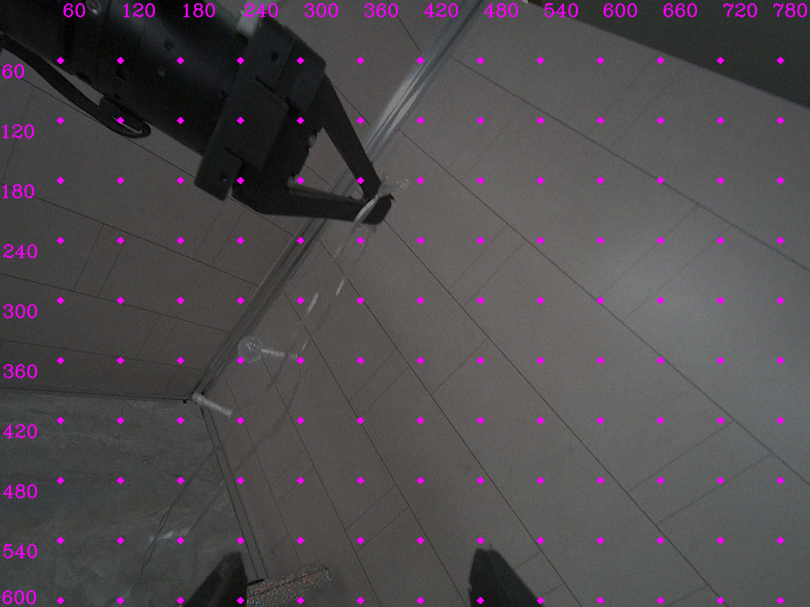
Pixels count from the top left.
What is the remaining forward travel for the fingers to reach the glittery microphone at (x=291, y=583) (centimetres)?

About 23.5 cm.

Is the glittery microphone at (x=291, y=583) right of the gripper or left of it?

Left.

